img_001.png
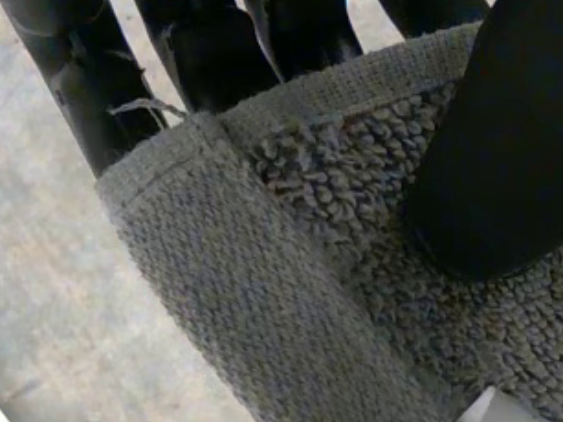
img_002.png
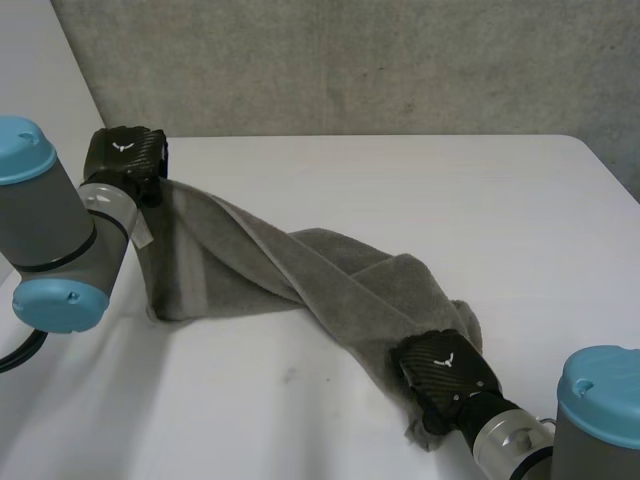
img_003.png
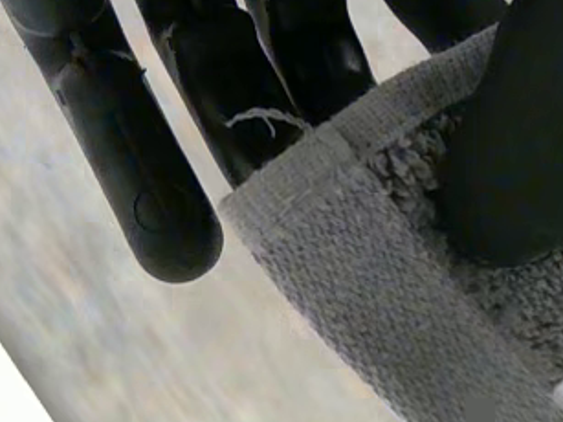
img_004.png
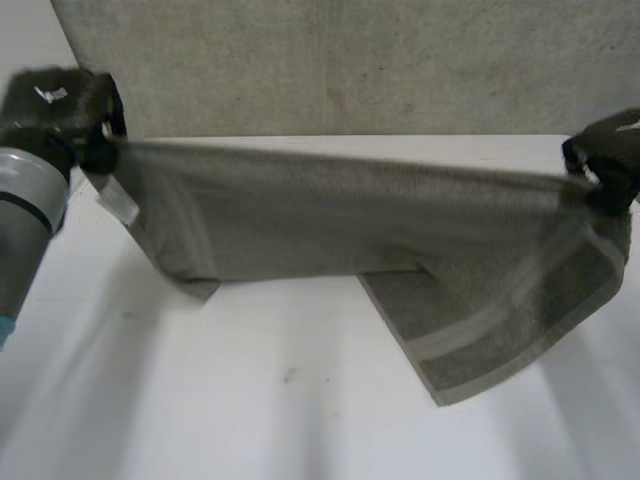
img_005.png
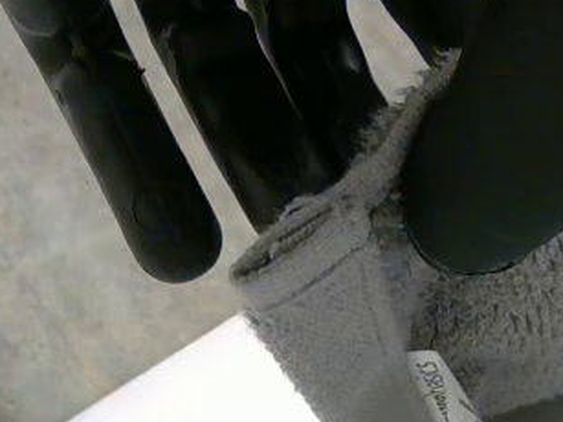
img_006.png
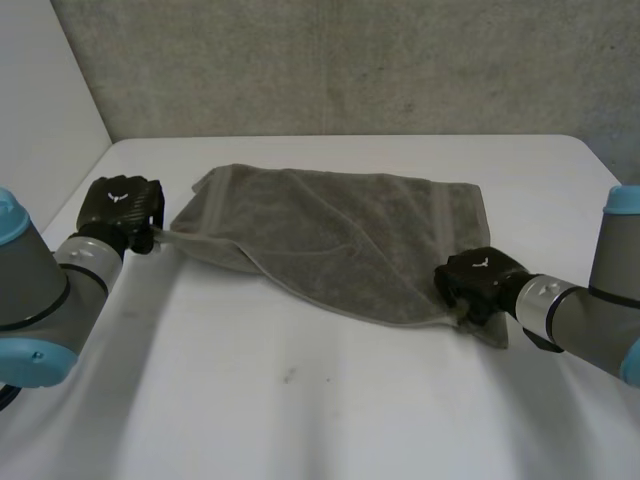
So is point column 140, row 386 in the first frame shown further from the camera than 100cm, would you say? no
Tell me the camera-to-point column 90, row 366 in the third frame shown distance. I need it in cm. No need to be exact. ~69cm
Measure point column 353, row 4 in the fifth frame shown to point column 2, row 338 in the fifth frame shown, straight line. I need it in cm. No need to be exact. ~41cm
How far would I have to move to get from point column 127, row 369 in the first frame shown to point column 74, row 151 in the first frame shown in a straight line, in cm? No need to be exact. ~19cm
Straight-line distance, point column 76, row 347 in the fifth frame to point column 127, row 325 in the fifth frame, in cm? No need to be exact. ~5cm
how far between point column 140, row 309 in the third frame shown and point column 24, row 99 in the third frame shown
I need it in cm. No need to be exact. ~21cm
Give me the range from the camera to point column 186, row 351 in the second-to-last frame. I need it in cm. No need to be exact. ~64cm
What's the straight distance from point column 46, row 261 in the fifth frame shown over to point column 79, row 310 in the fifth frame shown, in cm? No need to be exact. ~5cm
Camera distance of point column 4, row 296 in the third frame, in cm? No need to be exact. ~69cm
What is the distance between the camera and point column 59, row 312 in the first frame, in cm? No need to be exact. ~62cm
